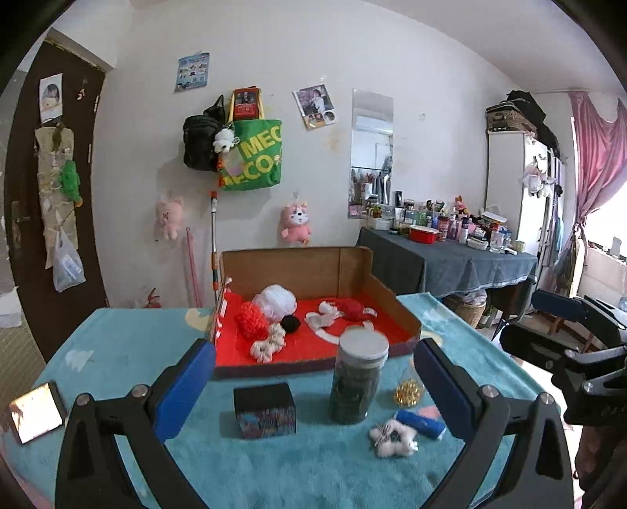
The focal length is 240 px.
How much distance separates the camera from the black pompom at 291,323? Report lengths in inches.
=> roughly 18.0 inches
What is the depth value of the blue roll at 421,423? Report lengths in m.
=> roughly 0.248 metres
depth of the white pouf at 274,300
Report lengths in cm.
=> roughly 48.4 centimetres
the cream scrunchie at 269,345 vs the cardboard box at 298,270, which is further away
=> the cardboard box
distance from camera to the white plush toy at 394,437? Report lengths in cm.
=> roughly 23.9 centimetres
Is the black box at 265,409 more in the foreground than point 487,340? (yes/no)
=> yes
